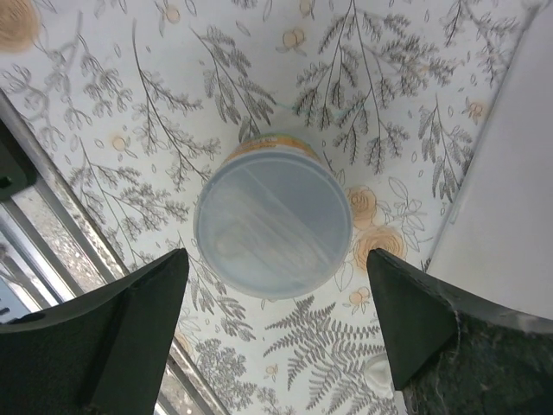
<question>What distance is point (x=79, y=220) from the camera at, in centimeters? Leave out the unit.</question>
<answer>24.7</answer>
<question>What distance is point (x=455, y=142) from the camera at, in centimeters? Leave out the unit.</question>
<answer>23.1</answer>
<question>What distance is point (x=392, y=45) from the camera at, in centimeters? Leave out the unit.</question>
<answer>21.1</answer>
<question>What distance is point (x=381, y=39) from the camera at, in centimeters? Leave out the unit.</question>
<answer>21.0</answer>
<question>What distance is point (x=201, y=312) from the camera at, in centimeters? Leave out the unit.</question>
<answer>27.3</answer>
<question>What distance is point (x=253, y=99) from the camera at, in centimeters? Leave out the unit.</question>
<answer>22.1</answer>
